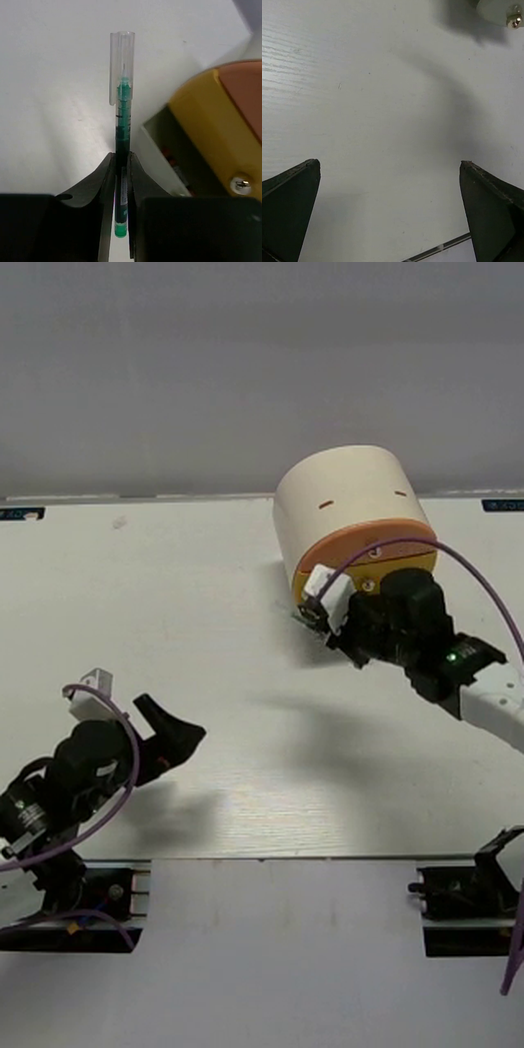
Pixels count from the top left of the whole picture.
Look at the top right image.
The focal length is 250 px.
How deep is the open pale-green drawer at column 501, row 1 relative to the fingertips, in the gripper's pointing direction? For the fingertips to be even with the open pale-green drawer at column 501, row 1, the arm must advance 25.6 centimetres.
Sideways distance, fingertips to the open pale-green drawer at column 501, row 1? To line the gripper up with the open pale-green drawer at column 501, row 1, it needs to move 13.7 centimetres right.
